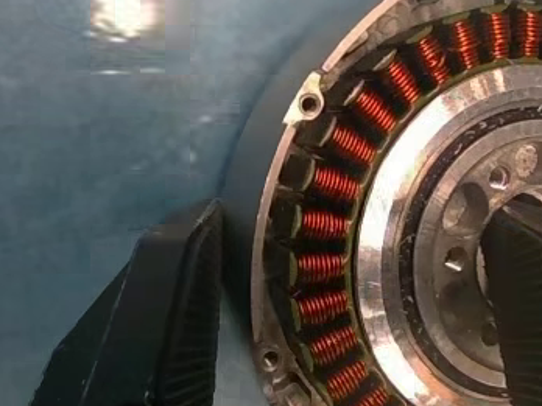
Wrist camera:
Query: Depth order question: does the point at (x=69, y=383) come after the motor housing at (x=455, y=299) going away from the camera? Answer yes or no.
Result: No.
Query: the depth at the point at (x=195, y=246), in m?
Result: It's 0.084 meters away.
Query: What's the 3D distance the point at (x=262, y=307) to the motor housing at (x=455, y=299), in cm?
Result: The distance is about 3.3 centimeters.
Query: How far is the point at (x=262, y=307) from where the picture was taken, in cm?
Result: The point at (x=262, y=307) sits about 9.8 centimeters away.
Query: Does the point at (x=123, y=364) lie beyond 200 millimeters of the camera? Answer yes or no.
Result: No.
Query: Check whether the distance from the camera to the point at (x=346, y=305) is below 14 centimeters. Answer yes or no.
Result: Yes.
